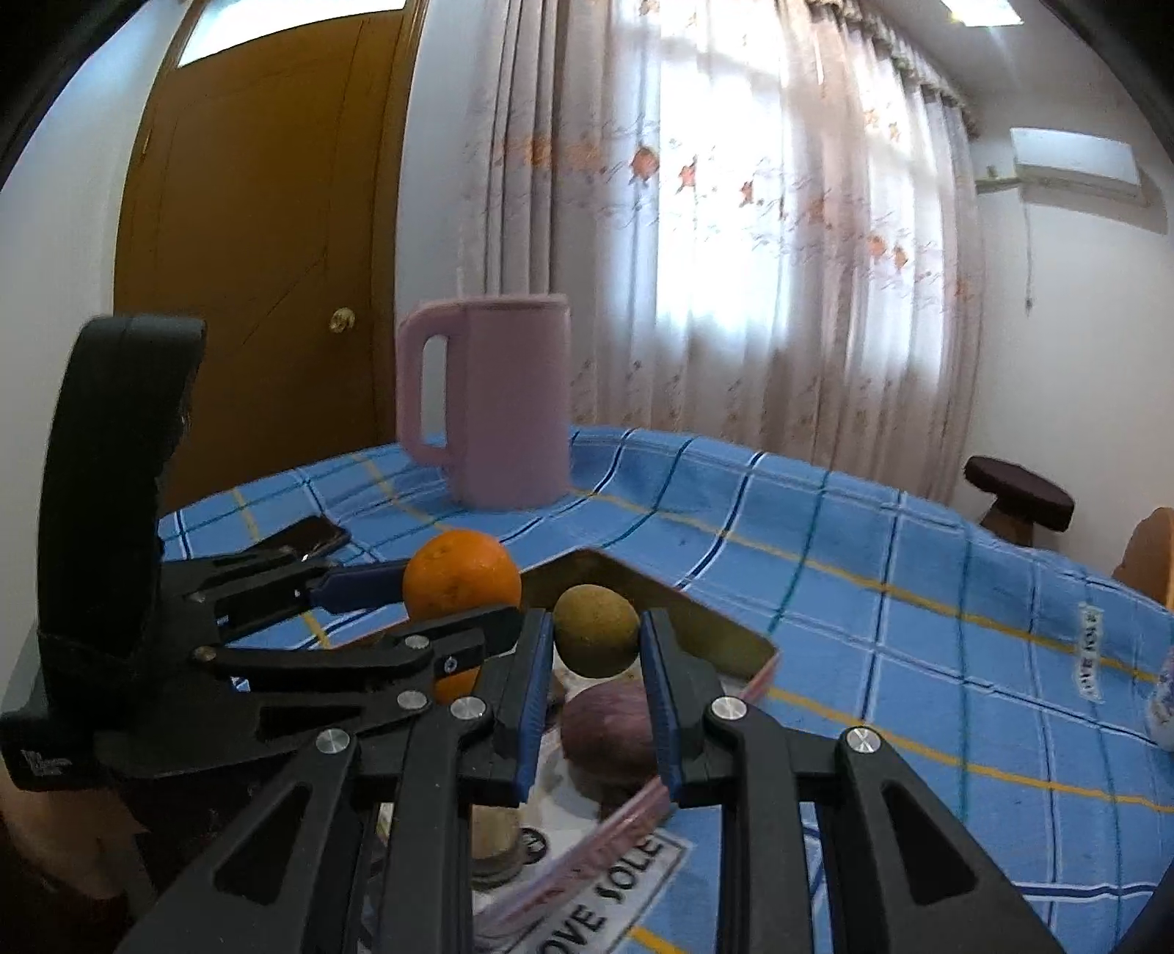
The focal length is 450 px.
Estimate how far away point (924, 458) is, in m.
1.661
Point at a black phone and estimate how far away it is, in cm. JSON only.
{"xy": [312, 538], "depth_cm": 35.9}
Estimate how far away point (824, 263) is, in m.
1.096
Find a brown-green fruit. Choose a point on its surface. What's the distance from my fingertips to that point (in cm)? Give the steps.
Where the fingertips would meet: pixel (595, 629), depth ≈ 12.9 cm
Brown-green fruit: pixel (596, 624), depth ≈ 12.5 cm
Ahead = object depth - fingertip depth = 12.5 - 12.9 = -0.4 cm
Right of the fingertips ≈ 0.0 cm
Down from the fingertips ≈ -0.3 cm
Distance = √(ahead² + right² + down²) = √((-0.4)² + 0.0² + (-0.3)²) = 0.5 cm
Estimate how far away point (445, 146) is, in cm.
75.3
